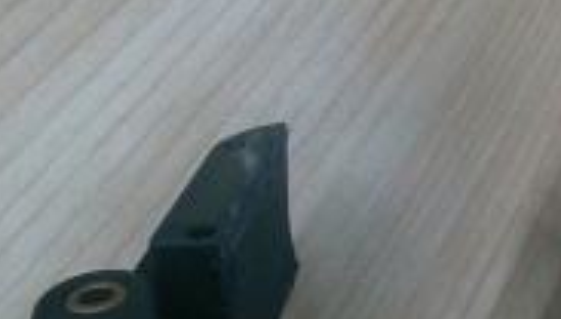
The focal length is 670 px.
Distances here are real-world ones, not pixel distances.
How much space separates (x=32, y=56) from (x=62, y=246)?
0.04m

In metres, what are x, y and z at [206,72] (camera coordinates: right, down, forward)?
(-0.014, -0.017, 0.133)

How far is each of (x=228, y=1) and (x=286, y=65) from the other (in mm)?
21

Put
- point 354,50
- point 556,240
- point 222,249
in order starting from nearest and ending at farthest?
point 222,249 → point 556,240 → point 354,50

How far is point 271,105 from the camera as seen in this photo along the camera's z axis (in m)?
0.13

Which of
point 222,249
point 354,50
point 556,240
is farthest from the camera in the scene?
point 354,50

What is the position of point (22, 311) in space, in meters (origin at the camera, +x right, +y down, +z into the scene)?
(-0.042, 0.025, 0.117)

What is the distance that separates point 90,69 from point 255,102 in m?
0.04

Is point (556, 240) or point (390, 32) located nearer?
point (556, 240)

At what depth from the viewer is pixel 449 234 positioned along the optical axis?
0.362 feet

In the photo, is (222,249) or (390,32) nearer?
(222,249)

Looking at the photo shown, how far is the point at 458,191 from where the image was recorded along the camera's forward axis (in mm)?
113

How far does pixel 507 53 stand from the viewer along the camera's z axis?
0.12 m

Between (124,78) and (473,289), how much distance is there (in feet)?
0.26

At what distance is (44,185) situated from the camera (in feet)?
0.42

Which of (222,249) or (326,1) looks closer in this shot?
(222,249)

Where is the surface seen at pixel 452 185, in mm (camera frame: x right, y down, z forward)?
(30, 5, 114)

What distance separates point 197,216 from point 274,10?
7.2 cm

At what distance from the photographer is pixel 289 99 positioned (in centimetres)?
12.7

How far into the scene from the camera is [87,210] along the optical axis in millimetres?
124

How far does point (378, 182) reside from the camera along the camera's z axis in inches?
4.59

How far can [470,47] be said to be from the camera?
0.13 meters

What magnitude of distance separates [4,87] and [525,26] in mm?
103
